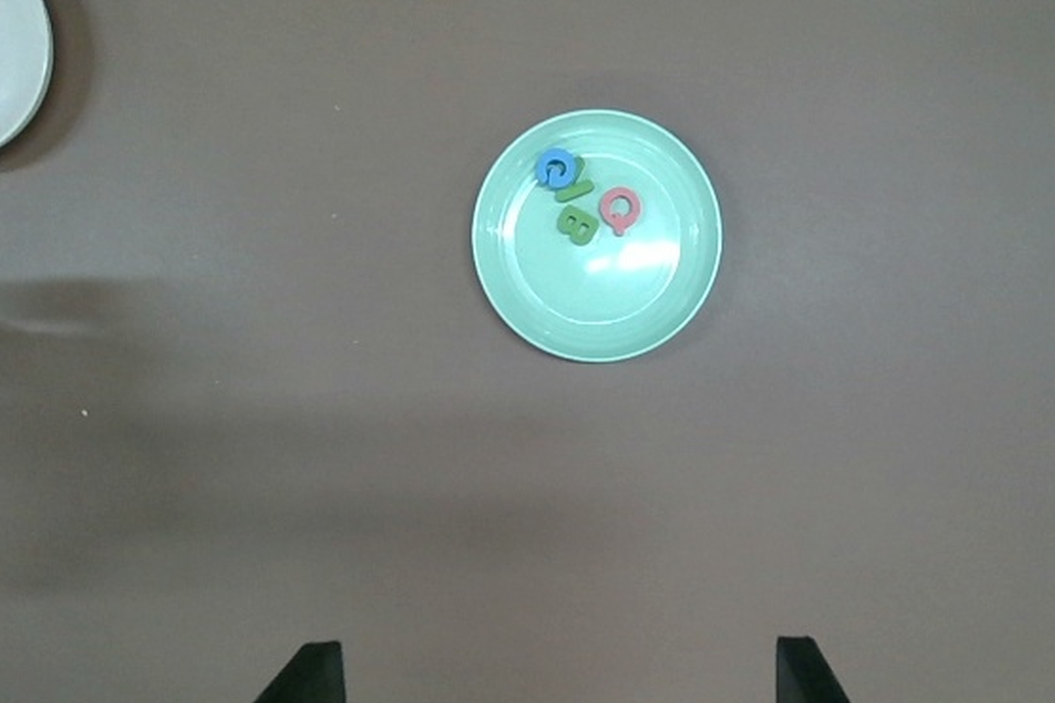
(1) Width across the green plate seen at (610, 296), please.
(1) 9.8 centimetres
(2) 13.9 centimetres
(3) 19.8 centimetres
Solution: (3)
